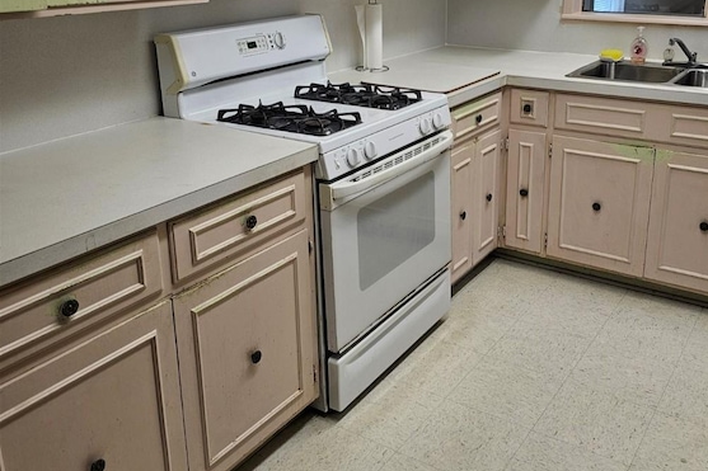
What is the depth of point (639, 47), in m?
3.416
